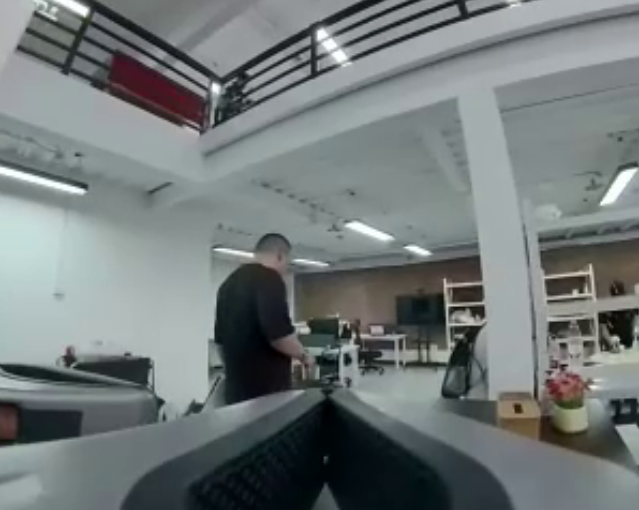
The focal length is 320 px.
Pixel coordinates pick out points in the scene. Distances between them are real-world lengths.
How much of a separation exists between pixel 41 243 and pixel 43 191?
1.657 ft

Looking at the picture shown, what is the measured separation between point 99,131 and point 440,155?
2.714m

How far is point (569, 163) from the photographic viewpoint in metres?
2.693

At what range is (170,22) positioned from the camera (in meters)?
3.754

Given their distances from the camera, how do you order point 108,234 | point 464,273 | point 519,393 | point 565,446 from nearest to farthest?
point 565,446 < point 519,393 < point 108,234 < point 464,273

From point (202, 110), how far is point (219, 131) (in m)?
0.777

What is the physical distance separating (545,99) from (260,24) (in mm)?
4518

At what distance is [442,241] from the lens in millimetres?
5551

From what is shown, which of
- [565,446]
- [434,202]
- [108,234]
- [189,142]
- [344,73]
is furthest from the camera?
[434,202]

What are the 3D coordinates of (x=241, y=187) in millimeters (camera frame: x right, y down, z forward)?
(-808, -691, 3240)

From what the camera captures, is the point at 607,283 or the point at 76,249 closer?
the point at 76,249

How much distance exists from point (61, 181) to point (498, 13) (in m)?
3.427

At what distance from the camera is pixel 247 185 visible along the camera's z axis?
3307 millimetres

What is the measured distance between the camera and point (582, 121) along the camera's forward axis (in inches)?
78.47

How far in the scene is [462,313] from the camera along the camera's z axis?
217.83 inches

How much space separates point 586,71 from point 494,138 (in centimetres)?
63.7

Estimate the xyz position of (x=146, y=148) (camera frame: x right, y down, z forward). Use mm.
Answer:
(-1450, -873, 2458)

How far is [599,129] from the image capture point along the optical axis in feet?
6.770

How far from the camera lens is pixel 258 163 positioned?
241.5cm

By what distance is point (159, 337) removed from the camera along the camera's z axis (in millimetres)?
3610

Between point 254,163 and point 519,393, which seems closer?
point 519,393

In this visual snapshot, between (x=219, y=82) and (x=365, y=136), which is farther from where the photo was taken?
(x=219, y=82)

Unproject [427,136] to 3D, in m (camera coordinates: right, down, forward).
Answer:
(0.790, -0.870, 2.199)
